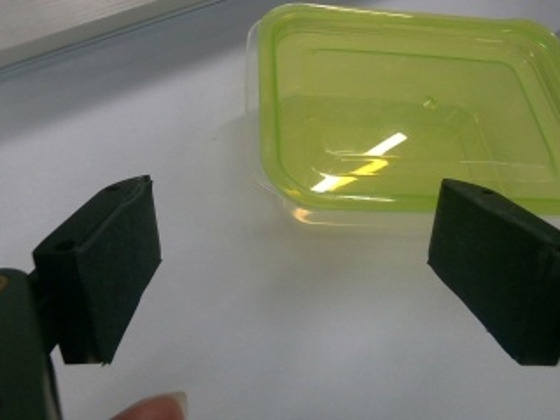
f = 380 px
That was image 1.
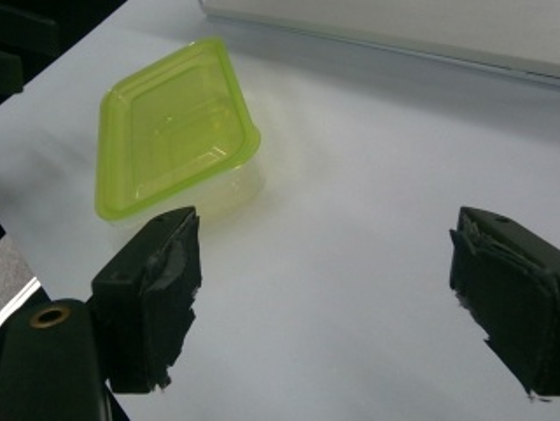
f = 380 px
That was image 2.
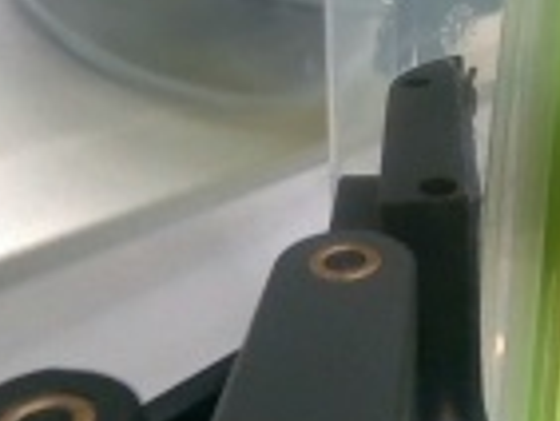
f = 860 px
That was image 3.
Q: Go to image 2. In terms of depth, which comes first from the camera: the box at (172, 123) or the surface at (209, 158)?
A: the surface at (209, 158)
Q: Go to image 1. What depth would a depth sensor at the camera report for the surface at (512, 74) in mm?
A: 187 mm
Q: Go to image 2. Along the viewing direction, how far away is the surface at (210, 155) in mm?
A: 235 mm
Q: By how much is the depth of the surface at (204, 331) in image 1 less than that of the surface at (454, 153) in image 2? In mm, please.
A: 69 mm
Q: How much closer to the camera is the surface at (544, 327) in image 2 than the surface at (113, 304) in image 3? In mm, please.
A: 352 mm
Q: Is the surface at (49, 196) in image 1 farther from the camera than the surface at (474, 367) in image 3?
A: yes
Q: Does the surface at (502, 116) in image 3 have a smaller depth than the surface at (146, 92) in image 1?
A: yes
